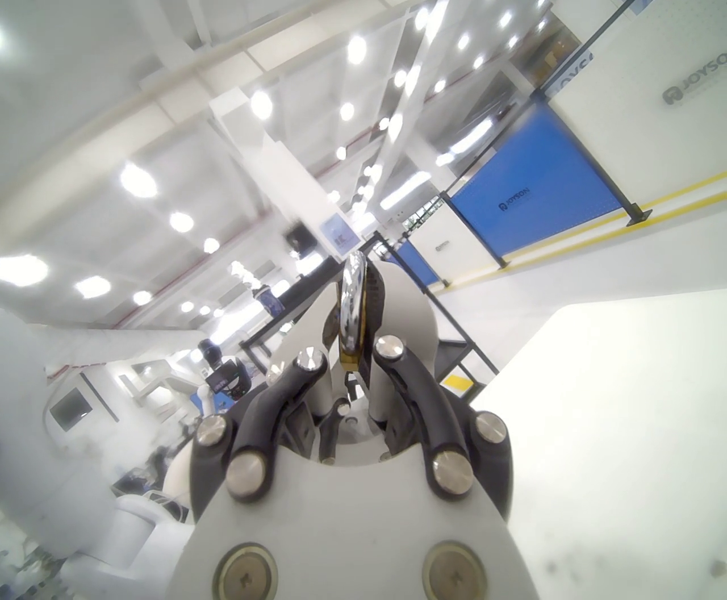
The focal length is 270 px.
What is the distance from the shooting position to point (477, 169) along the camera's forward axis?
8.742ft

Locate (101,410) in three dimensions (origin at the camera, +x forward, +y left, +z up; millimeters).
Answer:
(4660, 4647, -2217)

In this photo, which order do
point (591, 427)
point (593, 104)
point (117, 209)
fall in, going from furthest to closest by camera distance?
1. point (117, 209)
2. point (593, 104)
3. point (591, 427)

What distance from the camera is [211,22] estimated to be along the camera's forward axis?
2.355 m

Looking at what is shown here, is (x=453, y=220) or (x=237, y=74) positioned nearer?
(x=237, y=74)

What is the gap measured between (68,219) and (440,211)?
417.7 cm

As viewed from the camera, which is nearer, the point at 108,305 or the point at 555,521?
the point at 555,521

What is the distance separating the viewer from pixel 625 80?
1406 mm

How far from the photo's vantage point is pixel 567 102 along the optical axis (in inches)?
67.76

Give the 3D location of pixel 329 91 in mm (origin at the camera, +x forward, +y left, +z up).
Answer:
(3635, 395, 2659)

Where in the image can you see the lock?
[353, 305]

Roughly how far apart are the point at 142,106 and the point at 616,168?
3.939 m

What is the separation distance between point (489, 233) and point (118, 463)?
22.119 ft

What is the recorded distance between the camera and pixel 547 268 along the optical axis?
2.348 m

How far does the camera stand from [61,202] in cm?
225.0

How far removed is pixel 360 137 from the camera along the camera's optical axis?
4.820m

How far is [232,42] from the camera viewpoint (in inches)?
96.71

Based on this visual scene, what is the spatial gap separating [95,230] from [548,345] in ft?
14.415
